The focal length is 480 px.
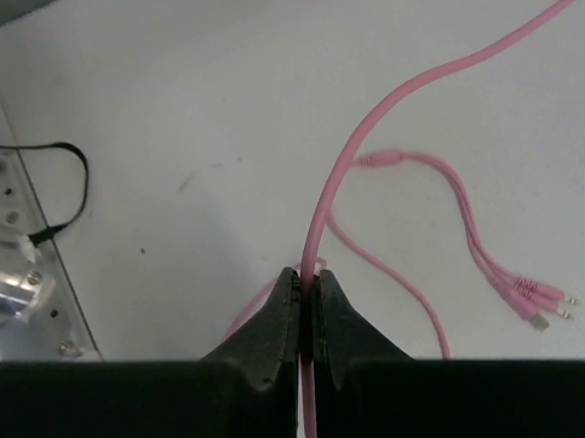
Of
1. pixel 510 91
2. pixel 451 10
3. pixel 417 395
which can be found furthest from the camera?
pixel 451 10

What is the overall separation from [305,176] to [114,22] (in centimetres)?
25.6

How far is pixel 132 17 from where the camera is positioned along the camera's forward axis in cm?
47.1

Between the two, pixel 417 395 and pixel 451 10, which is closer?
pixel 417 395

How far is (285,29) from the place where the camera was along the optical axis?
17.79 inches

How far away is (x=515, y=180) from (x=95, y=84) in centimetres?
38.7

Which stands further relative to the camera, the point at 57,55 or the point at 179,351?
the point at 57,55

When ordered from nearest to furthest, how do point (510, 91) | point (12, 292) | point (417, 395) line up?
point (417, 395), point (12, 292), point (510, 91)

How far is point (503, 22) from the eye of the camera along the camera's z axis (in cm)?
43.6

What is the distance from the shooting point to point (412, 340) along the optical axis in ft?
1.157

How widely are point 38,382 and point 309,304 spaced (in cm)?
8.2

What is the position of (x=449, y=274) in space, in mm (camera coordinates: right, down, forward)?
(121, 42, 366)

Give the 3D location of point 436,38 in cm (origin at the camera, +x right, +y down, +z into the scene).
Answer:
(13.4, -17.0, 43.6)

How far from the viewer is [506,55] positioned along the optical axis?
0.424 meters

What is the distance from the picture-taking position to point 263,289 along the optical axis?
0.374m

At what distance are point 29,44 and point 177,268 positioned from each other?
28.4cm

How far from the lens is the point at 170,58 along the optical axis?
0.451 metres

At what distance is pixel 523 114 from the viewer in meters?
0.404

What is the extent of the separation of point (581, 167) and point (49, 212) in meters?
0.450

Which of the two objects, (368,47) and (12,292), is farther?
(368,47)

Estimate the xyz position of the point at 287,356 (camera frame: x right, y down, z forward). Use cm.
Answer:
(-0.1, 2.3, 8.2)

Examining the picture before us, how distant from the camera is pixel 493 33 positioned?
43.3 centimetres

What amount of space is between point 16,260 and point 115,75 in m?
0.195
